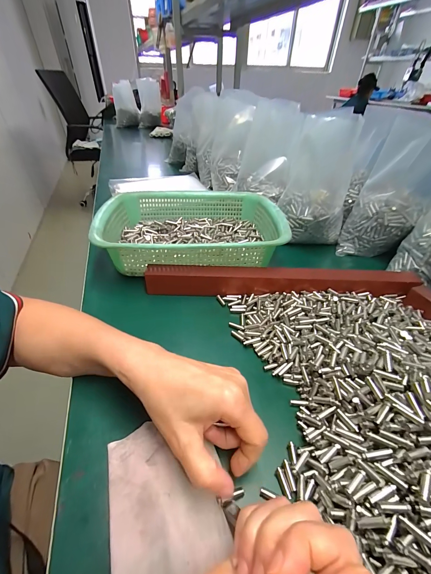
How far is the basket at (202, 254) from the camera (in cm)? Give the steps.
Endpoints: (89, 237), (289, 224)
True size ≈ 35.6 cm
Size in pixels = √((289 - 89)² + (237 - 224)²) = 200 px
Focal length ≈ 250 px
Distance from the camera = focal length × true size / size in pixels = 250 × 35.6 / 200 = 44.5 cm
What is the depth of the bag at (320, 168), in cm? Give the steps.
Endpoints: (333, 110), (305, 243)
True size ≈ 25.5 cm
Size in pixels = √((333 - 305)² + (243 - 110)²) = 136 px
Distance from the camera = focal length × true size / size in pixels = 250 × 25.5 / 136 = 46.9 cm
